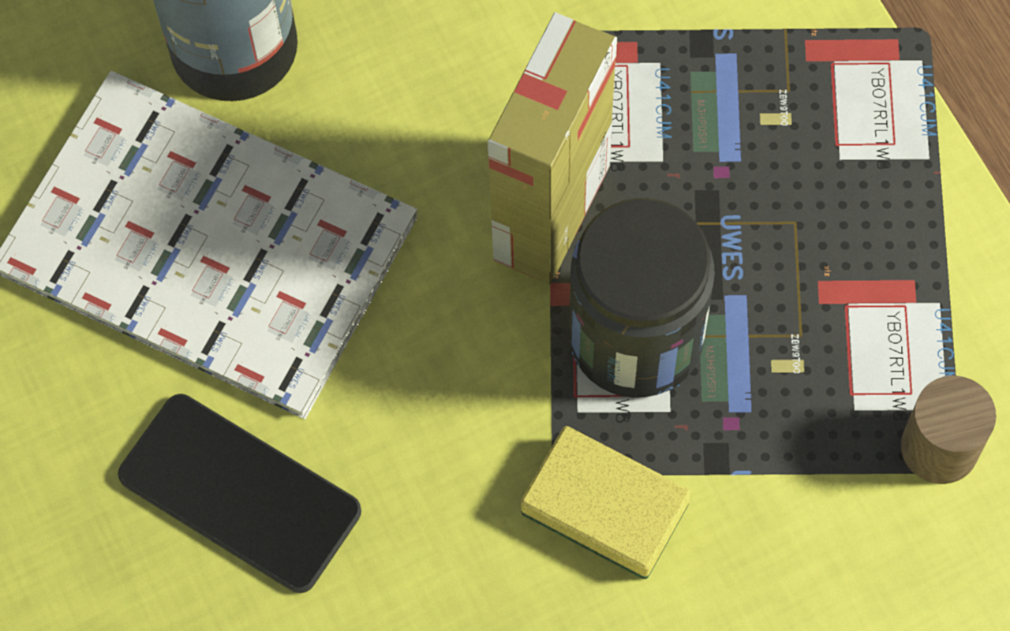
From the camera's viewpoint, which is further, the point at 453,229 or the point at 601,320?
the point at 453,229

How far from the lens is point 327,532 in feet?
5.121

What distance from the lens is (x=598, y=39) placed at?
4.886ft

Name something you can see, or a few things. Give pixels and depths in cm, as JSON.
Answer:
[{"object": "jar", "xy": [640, 297], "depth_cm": 148.1}, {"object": "phone", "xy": [240, 493], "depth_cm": 157.1}]

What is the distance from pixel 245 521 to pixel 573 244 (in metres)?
0.284

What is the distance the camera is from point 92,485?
1.584 m

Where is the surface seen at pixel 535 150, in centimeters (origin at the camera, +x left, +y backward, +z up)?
(-1.8, -146.3, 9.7)

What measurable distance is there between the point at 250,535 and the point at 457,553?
13.1 centimetres

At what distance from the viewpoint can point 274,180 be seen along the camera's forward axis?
164.7 centimetres

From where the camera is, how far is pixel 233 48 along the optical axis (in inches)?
63.56

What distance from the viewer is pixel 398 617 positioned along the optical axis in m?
1.548

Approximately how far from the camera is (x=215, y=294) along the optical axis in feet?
5.305

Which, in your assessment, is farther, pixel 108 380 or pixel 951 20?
pixel 951 20

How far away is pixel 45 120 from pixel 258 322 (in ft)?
0.709

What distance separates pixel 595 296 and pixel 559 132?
0.331 ft

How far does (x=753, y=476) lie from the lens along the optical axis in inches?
62.17

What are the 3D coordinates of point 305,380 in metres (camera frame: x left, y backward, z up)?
(0.128, -1.594, -0.042)

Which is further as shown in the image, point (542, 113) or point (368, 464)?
point (368, 464)
